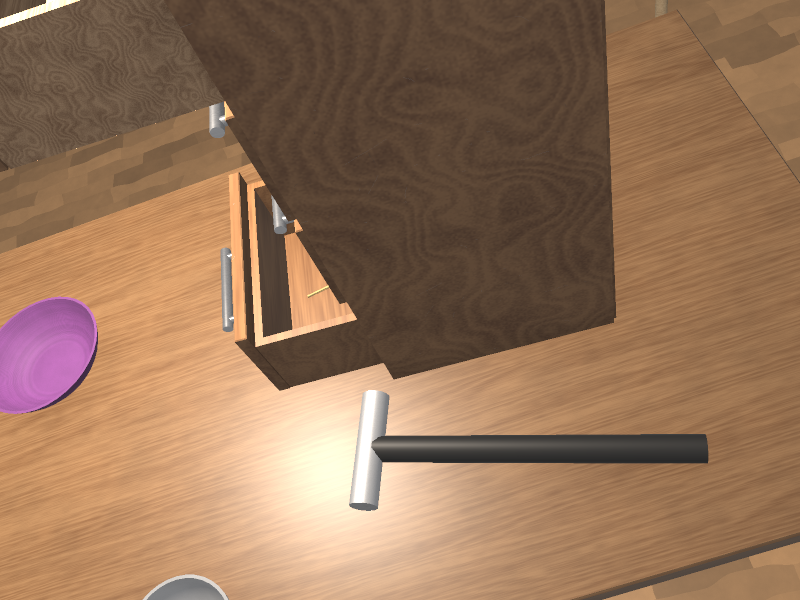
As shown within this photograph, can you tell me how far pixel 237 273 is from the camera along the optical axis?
74.4 cm

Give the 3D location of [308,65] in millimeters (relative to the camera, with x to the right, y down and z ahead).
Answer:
(-53, -135, 445)

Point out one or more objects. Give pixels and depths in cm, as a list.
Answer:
- bowl (45, 353): 91.0 cm

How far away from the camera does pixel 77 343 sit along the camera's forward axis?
0.905m

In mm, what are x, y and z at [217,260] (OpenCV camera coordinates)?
(-218, -47, 922)

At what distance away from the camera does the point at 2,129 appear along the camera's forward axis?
470 mm

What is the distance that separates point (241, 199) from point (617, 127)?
427mm

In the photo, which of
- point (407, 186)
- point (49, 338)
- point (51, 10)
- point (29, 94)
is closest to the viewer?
point (51, 10)

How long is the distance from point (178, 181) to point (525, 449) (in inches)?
71.15

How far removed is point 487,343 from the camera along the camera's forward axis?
0.747 m

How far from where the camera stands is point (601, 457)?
66.6 centimetres

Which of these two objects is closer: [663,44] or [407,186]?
[407,186]

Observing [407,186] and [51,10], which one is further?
[407,186]

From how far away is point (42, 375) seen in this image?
0.894 meters

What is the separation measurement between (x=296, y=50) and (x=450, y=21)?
0.088 m

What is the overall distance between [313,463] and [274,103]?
402 mm

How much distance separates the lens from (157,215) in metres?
0.988

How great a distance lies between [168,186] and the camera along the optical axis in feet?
7.385
